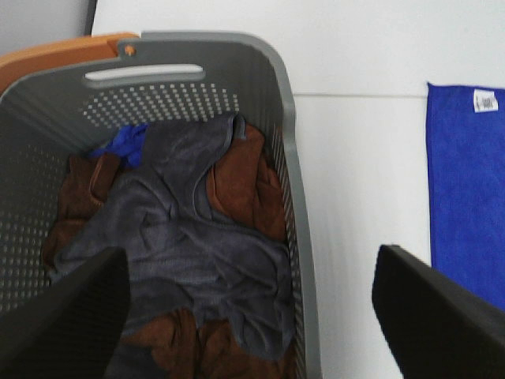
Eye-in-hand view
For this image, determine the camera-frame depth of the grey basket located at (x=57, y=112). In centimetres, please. It's 41 cm away.
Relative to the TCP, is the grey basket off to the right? No.
